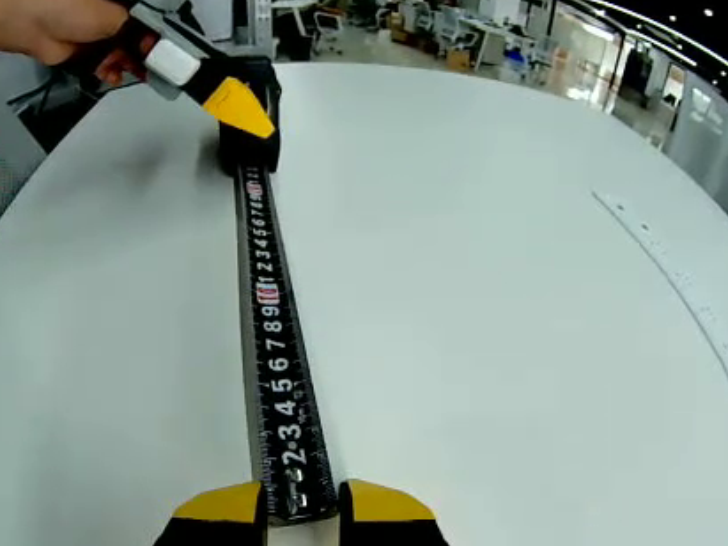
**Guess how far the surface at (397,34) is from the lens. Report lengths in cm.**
Around 446.8 centimetres.

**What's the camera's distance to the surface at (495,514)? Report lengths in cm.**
Maybe 12.2 centimetres.

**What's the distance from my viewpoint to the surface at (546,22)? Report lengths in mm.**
Somewhere near 3763 millimetres.

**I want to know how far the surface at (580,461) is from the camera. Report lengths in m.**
I'd estimate 0.141 metres.

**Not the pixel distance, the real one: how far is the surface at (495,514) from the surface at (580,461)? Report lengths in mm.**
Straight line: 55 millimetres.

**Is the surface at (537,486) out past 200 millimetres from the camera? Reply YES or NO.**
NO

